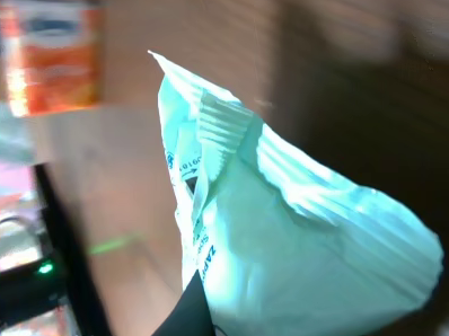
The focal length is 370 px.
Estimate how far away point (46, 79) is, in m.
0.237
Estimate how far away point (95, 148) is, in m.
0.297
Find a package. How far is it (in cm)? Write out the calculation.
Pixel: (46, 28)
Opposite edges: (46, 0), (46, 113)
Span in the image = 113 - 0 = 113 px
Actual span: about 7.3 cm
Depth = focal length * actual span / span in the image = 370 * 7.3 / 113 = 23.9 cm
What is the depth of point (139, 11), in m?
0.183
